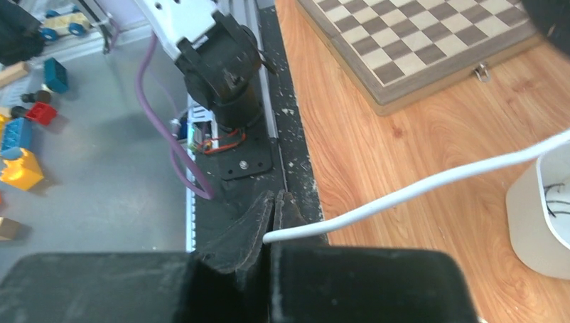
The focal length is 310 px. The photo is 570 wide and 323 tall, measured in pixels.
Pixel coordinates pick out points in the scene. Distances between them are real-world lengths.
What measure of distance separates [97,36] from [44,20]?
0.160 m

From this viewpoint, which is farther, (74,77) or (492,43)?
(74,77)

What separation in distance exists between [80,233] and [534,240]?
19.89 inches

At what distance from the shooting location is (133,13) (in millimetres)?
601

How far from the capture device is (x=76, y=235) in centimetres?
40.3

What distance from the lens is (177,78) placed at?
0.512 m

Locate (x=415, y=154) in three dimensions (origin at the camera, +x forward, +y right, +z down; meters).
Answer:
(0.366, 0.157, -0.009)

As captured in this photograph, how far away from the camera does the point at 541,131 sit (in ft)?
1.141

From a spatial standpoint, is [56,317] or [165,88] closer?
[56,317]

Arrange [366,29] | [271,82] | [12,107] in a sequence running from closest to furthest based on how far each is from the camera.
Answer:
1. [366,29]
2. [271,82]
3. [12,107]

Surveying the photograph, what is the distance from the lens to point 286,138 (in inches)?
17.14

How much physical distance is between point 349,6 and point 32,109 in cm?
55.5

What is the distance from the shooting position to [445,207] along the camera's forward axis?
1.082 feet

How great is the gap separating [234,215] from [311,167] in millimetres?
118

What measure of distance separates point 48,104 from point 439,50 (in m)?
0.651

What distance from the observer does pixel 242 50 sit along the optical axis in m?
0.320

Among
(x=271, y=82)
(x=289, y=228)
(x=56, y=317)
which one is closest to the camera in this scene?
(x=56, y=317)

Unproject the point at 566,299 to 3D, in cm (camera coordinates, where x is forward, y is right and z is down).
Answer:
(27.1, 25.2, 12.4)

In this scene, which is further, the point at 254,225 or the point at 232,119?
the point at 232,119

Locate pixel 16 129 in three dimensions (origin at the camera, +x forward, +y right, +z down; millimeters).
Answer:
(498, -443, -53)

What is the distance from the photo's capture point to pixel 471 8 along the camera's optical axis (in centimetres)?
42.4

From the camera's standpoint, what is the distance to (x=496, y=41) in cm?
39.0

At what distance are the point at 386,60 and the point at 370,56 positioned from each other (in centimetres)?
2.3
